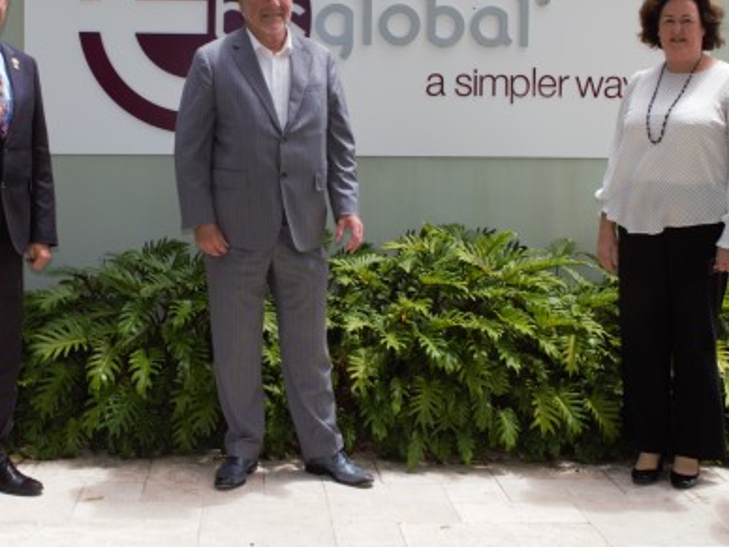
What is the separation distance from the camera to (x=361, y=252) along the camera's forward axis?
6266 mm

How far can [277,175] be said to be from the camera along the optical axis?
5207 mm

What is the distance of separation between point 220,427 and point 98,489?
714 mm

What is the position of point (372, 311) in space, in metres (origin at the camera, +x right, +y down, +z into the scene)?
(0.04, 0.17, 5.88)

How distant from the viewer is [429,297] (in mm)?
5912

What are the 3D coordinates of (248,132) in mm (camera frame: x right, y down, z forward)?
(-458, -559, 5187)

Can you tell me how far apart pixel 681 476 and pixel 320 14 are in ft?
9.28

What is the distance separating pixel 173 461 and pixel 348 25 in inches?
90.7

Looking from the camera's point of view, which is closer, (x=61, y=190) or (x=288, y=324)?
(x=288, y=324)

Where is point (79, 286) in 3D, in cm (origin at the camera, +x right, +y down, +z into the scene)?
(-131, 6, 606)

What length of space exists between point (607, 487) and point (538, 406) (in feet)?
1.53

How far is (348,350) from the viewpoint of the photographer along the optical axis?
579 cm

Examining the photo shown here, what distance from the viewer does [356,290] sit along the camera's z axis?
5.98 m

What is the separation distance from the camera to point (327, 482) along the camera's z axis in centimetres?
542

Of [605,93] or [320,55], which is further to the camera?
[605,93]

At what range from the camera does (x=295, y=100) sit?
5.22m

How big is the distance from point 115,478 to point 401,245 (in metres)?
1.68

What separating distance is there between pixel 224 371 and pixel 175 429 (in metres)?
0.45

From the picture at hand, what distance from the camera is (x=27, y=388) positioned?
5.77 m

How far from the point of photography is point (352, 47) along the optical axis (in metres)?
6.47

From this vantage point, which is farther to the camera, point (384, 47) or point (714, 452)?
point (384, 47)
